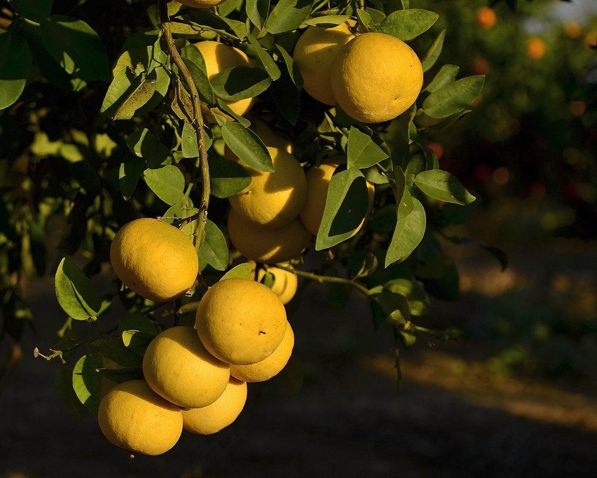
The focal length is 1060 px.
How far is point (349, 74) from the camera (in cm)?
123.5
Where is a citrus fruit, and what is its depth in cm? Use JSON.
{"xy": [240, 321], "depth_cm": 115.0}
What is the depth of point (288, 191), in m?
1.339
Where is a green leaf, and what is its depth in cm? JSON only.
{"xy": [342, 208], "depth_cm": 125.4}
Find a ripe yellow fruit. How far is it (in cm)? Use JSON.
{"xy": [375, 77], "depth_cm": 121.8}
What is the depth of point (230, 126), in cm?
126.3
